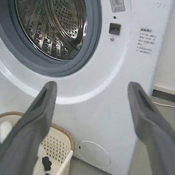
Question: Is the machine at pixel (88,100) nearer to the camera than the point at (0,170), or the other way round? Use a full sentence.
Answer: Out of the point at (0,170) and the machine at pixel (88,100), closest to the camera is the point at (0,170).

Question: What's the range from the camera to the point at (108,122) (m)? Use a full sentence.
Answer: From where the picture was taken, the point at (108,122) is about 0.462 meters away.

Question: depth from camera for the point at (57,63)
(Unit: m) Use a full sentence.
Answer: From the viewpoint of this photo, the point at (57,63) is 0.533 meters away.

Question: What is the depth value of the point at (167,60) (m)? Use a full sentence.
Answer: The point at (167,60) has a depth from the camera of 0.833 meters.

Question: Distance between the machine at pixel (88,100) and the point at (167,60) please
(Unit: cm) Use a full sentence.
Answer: The machine at pixel (88,100) and the point at (167,60) sit about 55.5 centimeters from each other.

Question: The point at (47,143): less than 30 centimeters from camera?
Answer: no

